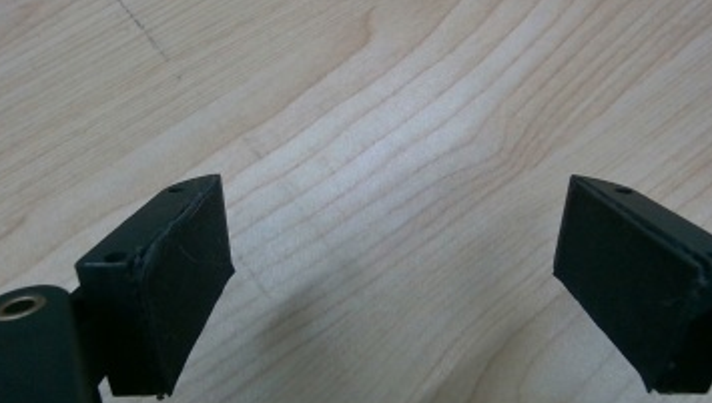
What's the distance from my viewpoint to the point at x=670, y=299? Use millimeters. Reply in plain English.
68 mm from the camera.
What's the camera depth reading for the point at x=85, y=157? Use millimeters. Reply in plain English.
About 144 mm from the camera.
the depth at the point at x=85, y=147? Use millimeters. Reply in plain English.
Roughly 146 mm.
how far is it the point at x=664, y=41 to the point at x=307, y=389
Use millimeters. Reply in plain English.
approx 162 mm
Please tell me the depth of the point at x=241, y=249 as seen from the camera. Use millimeters. Reply in plain English.
Approximately 126 mm.
Camera distance of the point at x=664, y=41? Use millimeters. Reply in plain English.
Maybe 148 mm.
What's the camera's distance to the point at x=231, y=149? Use millimeters. Reply in plain English.
Roughly 141 mm from the viewpoint.
How much distance separates the camera from the point at x=307, y=389? Use millimeters. Reply in plain English.
Close to 109 mm.
